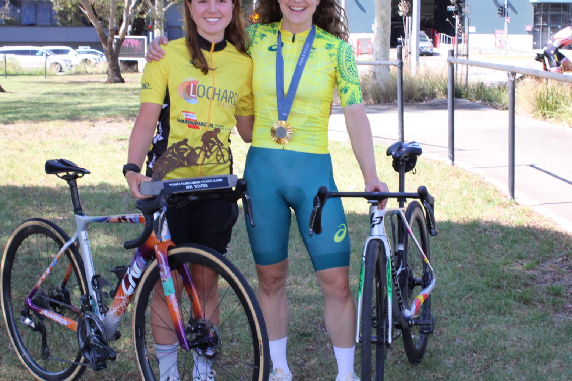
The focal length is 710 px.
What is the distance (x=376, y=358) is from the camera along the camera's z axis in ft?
10.2

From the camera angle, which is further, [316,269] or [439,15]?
[439,15]

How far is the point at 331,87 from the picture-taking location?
10.9ft

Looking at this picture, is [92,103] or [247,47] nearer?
[247,47]

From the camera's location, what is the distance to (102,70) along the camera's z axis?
37.2 meters

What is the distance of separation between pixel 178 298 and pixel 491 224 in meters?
4.02

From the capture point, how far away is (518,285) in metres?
4.95

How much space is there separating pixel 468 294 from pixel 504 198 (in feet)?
8.79

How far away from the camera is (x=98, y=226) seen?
6501 millimetres

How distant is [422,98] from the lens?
1696 centimetres

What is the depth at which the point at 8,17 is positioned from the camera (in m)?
44.9

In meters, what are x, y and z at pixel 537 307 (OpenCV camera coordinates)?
(1.63, 0.76, 4.60)

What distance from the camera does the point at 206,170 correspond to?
327 cm

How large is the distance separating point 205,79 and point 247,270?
2496mm

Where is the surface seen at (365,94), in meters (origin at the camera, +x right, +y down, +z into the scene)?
(1.93, -2.31, 17.12)

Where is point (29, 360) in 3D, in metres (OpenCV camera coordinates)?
(-1.35, 0.90, 3.81)

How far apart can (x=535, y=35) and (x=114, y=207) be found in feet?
199

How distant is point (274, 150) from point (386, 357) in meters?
1.45

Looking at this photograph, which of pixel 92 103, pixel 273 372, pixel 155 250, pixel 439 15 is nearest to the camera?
pixel 155 250

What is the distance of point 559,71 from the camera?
13.7 meters

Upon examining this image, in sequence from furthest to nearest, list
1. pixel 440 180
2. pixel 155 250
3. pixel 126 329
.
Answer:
1. pixel 440 180
2. pixel 126 329
3. pixel 155 250

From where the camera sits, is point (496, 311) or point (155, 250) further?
point (496, 311)

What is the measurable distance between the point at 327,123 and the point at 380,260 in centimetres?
70
